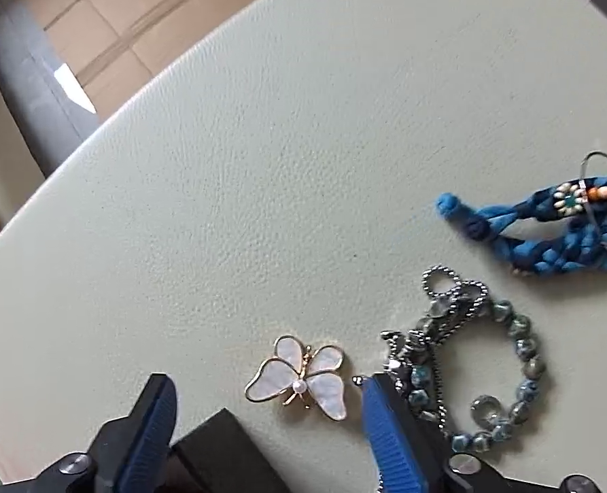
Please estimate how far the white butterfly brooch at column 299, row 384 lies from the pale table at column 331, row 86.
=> 130 mm
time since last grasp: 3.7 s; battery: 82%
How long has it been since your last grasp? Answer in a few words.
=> 3.7 seconds
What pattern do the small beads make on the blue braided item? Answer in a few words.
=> a small flower
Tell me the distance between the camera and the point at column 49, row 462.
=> 164 mm
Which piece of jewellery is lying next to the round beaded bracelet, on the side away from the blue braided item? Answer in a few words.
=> the white butterfly brooch
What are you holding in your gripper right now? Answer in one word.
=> Nothing
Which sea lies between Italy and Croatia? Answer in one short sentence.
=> The Adriatic Sea lies between Italy and Croatia.
